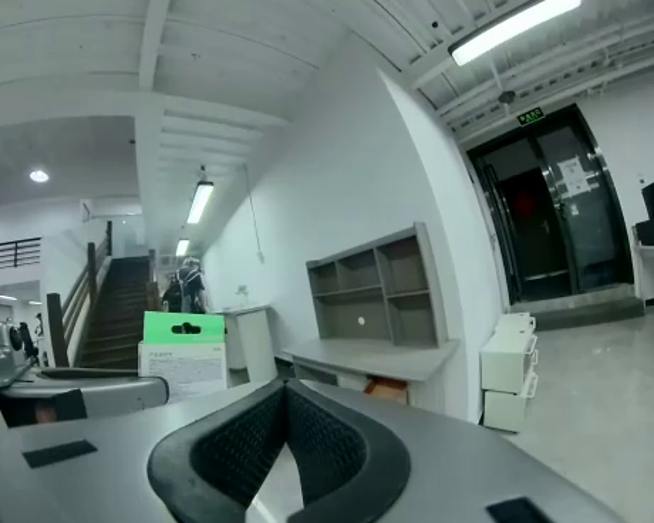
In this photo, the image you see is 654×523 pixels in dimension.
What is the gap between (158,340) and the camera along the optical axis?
0.12m

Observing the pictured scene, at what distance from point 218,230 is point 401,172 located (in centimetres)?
279.6

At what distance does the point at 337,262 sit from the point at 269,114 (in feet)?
4.44

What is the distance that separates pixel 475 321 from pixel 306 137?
162.9 centimetres

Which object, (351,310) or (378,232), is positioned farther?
(351,310)

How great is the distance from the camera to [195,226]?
10.577ft

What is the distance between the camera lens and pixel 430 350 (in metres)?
0.85

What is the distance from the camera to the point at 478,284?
1183 mm

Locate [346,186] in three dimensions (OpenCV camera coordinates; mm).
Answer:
(122, -455, 1298)

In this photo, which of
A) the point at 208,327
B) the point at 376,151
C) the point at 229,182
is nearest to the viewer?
the point at 208,327

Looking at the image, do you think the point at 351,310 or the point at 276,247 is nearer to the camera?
the point at 351,310

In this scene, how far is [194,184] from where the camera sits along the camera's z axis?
2280mm

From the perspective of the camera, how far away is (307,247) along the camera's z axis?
159.5cm

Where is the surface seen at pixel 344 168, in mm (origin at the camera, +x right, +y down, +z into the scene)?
(118, -575, 1295)

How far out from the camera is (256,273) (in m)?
2.19

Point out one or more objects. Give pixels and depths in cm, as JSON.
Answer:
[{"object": "box", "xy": [182, 348], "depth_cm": 12.5}, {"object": "desk", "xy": [367, 360], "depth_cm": 88.4}]

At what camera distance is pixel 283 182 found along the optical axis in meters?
1.76

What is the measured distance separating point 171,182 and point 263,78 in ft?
5.26
